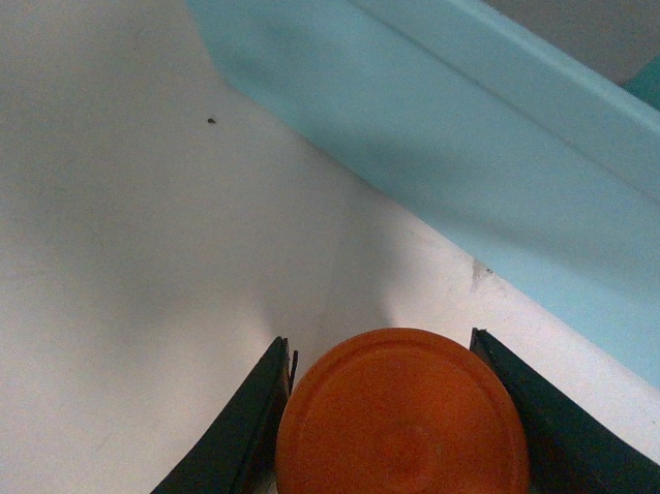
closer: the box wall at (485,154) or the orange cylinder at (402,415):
The orange cylinder
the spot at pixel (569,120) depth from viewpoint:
8 cm
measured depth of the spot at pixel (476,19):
8 cm
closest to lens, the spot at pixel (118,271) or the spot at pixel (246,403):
The spot at pixel (246,403)
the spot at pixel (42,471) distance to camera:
14 cm
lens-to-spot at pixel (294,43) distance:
12 cm
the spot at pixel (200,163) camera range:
18 cm
